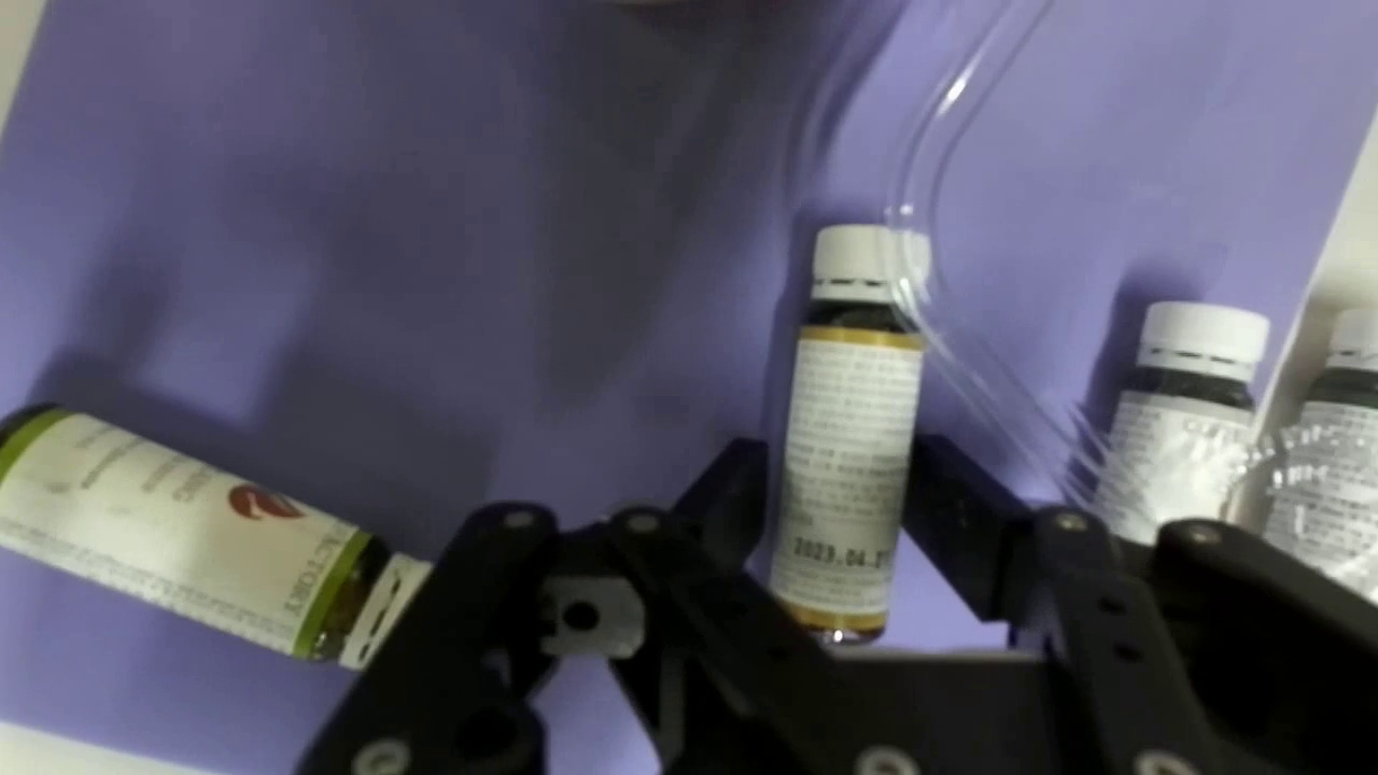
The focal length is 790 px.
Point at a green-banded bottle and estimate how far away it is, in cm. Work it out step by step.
Position in the image: (194, 527)
Edge pixels: (170, 612), (225, 473)
Apparent span = √((225 - 170)² + (612 - 473)²) = 149 px
Actual span ≈ 2.4 cm
Depth = focal length × actual span / apparent span = 790 × 2.4 / 149 = 12.7 cm
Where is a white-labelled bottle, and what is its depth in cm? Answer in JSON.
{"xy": [845, 473], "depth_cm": 14.7}
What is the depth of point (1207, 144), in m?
0.178
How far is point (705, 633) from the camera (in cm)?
9.5
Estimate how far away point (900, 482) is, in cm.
15.1
